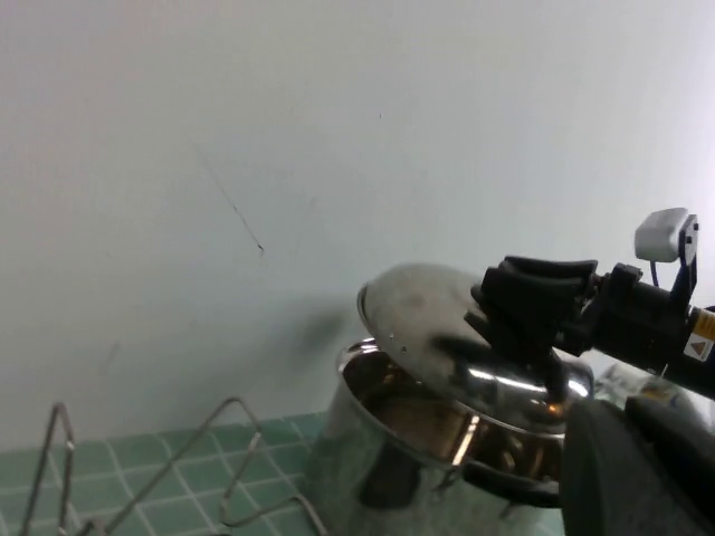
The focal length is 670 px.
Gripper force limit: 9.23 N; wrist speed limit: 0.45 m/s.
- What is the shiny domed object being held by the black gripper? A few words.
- A metal lid
- What's the distance from my viewpoint to the pot at (413, 458)?
- Around 53.3 centimetres.
- is the spot at pixel (364, 428) closer than 30 centimetres to the camera
- No.
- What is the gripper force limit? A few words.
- 9.23 N
- Please report the distance between the lens and the lid at (437, 324).
- Around 52.3 centimetres.
- Tell me the distance between the camera and the spot at pixel (200, 86).
- Around 51.6 centimetres.
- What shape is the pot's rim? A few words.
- Round
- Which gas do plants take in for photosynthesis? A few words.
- Carbon dioxide
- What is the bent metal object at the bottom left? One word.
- Rack
